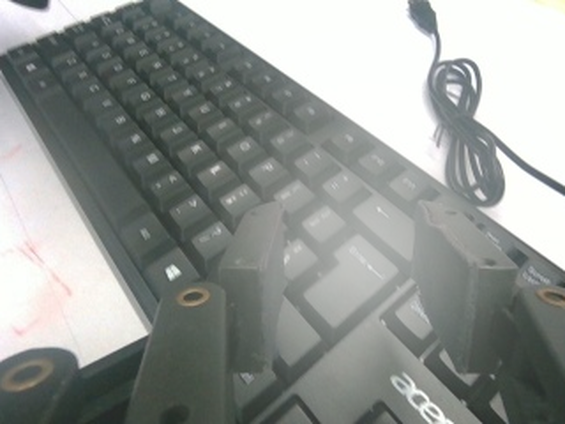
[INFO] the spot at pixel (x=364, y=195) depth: 0.16 metres.
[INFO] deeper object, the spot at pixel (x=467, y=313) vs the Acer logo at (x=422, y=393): The Acer logo at (x=422, y=393).
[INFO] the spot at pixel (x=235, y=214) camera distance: 0.16 metres.
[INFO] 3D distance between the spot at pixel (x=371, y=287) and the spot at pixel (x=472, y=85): 0.16 metres.
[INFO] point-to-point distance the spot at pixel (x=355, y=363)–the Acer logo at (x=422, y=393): 0.02 metres.
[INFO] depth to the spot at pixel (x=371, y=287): 0.14 metres.
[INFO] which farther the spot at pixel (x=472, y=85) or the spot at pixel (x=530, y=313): The spot at pixel (x=472, y=85).
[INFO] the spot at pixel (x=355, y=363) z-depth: 0.12 metres.
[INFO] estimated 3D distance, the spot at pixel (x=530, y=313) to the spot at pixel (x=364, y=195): 0.11 metres.
